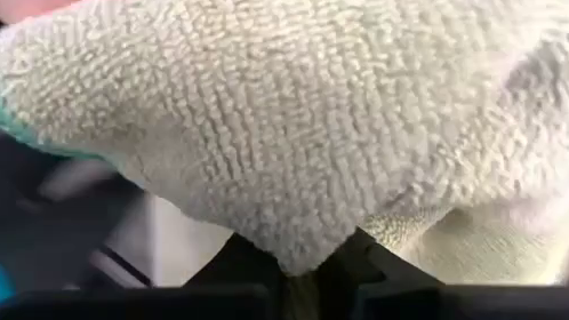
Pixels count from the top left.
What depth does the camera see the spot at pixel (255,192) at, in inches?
Roughly 3.1 inches from the viewpoint.
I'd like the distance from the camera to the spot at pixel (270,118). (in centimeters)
The camera is 7.5 centimeters from the spot at pixel (270,118).
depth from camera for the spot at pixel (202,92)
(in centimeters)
Maybe 7.4 centimeters.
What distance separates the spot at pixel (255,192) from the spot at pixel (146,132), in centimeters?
I'd say 2.7 centimeters.
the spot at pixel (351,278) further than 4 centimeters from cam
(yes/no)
yes
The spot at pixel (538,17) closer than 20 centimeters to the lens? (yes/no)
yes
